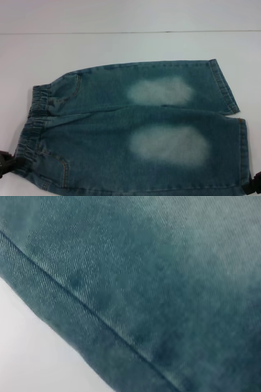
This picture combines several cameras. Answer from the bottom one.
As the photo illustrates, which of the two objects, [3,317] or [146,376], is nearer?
[146,376]

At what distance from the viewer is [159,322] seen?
0.25 m

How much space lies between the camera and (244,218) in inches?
9.41

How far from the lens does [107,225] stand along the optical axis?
280 millimetres

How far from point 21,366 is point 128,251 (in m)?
0.09

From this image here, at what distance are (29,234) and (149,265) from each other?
0.09 m

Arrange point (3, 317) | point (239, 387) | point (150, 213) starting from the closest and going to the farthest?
point (239, 387)
point (150, 213)
point (3, 317)

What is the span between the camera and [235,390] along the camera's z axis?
0.731 ft

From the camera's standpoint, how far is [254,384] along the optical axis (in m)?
0.22

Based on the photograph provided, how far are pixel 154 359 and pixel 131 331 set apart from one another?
18 millimetres

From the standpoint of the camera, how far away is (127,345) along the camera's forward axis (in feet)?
0.85

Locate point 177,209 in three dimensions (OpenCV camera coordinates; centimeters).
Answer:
(2.2, -4.0, 25.9)

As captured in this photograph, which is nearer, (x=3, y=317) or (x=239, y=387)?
(x=239, y=387)

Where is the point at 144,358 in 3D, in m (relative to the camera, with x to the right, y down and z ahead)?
(0.006, 0.029, 0.251)

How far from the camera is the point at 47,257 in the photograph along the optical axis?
0.979ft

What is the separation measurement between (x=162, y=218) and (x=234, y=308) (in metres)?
0.06

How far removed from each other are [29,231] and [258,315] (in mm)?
147

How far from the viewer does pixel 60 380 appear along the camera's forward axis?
28.7 cm

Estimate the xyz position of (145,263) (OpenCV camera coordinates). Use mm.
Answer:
(7, -15, 263)

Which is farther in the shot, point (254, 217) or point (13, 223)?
point (13, 223)

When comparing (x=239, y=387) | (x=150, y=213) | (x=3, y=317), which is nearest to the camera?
(x=239, y=387)

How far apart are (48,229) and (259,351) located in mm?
139

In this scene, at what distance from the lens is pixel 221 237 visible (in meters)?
0.24
